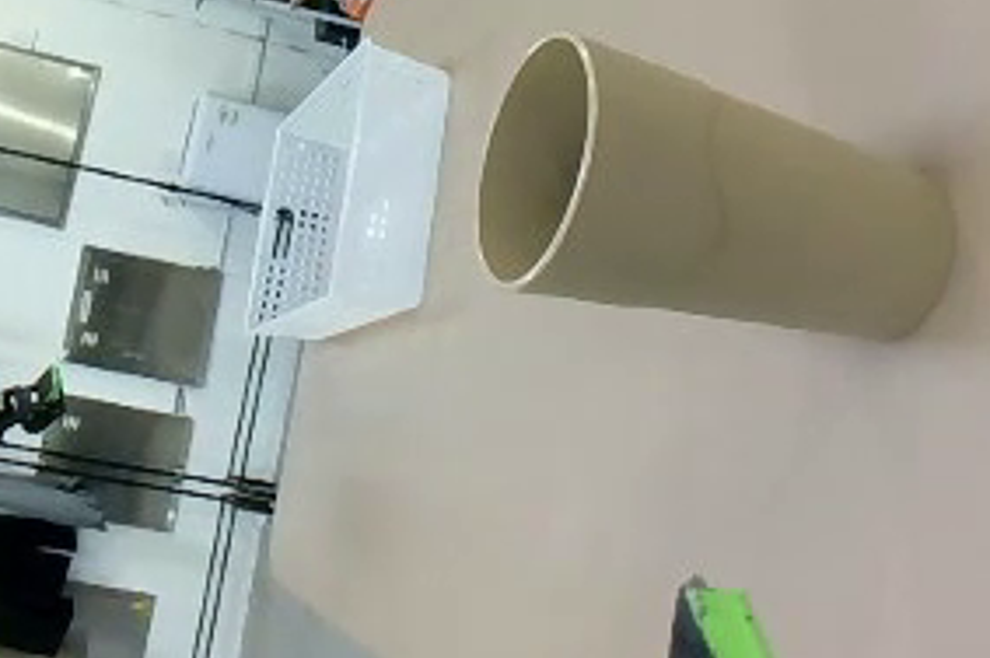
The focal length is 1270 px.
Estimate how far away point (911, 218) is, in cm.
41.2
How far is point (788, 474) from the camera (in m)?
0.487
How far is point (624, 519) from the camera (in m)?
0.607
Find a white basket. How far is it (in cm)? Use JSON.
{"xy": [362, 141], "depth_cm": 95.5}
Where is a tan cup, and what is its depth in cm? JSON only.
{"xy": [641, 187], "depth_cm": 37.6}
